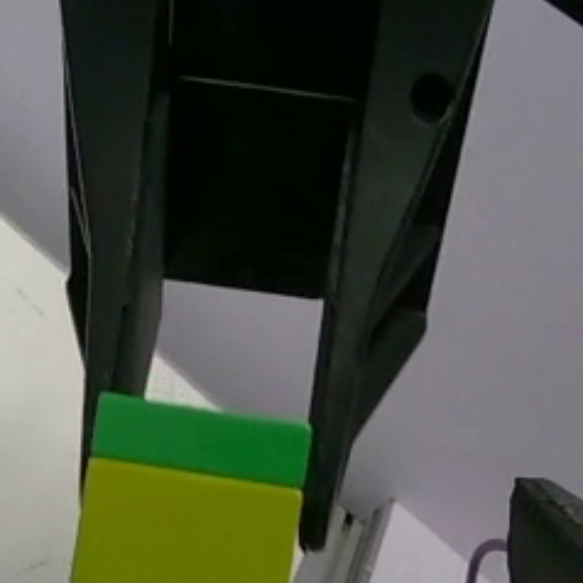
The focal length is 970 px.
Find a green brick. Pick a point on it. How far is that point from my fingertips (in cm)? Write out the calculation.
Where the fingertips would meet: pixel (240, 497), depth ≈ 14.9 cm
Green brick: pixel (138, 429), depth ≈ 14.3 cm
Forward = object depth - fingertip depth = 14.3 - 14.9 = -0.6 cm
Right of the fingertips ≈ -1.5 cm
Down from the fingertips ≈ -1.1 cm
Total distance = sqrt(forward^2 + right^2 + down^2) = sqrt((-0.6)^2 + (-1.5)^2 + (-1.1)^2) = 2.0 cm
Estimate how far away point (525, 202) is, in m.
0.669
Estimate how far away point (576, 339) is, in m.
0.703
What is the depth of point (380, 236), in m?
0.168
